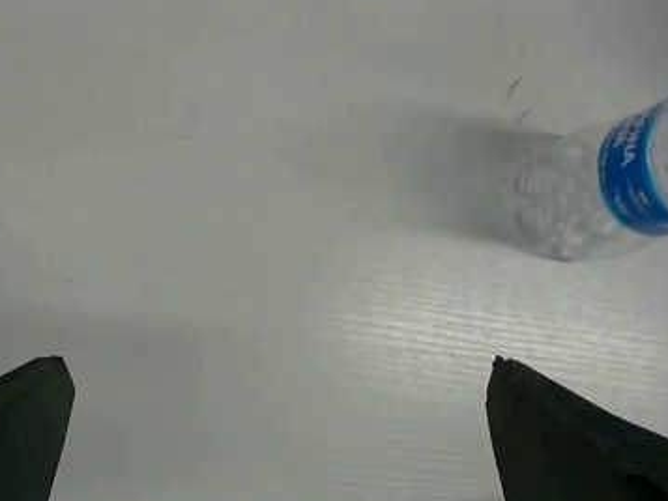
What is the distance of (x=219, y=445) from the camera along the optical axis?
0.364 metres

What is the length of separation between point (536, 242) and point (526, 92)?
0.269 ft

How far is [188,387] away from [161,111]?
14.2cm

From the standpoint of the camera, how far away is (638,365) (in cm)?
40.3

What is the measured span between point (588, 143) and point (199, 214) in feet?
0.625

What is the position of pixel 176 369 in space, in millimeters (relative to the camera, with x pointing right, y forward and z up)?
(-79, 364, -60)

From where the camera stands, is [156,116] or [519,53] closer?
[156,116]

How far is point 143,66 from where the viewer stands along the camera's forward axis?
376 millimetres

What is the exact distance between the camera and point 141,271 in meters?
0.366

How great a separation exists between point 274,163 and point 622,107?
7.74 inches

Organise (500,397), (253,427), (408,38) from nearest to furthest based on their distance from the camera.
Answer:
(500,397) < (253,427) < (408,38)

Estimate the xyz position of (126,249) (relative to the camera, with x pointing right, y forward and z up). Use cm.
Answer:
(-10.5, 36.6, 0.0)

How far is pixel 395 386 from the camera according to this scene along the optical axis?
0.381 meters

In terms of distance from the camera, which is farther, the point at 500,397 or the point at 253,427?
the point at 253,427

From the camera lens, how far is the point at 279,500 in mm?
366

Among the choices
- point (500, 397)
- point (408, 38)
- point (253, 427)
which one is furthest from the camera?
point (408, 38)

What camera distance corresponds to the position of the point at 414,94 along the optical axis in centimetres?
39.7

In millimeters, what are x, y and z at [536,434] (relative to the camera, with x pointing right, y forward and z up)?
(32, 118, -30)

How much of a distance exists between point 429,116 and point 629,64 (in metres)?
0.120

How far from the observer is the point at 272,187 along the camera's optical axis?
381mm

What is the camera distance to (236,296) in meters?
0.372

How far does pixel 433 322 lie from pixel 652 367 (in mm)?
126
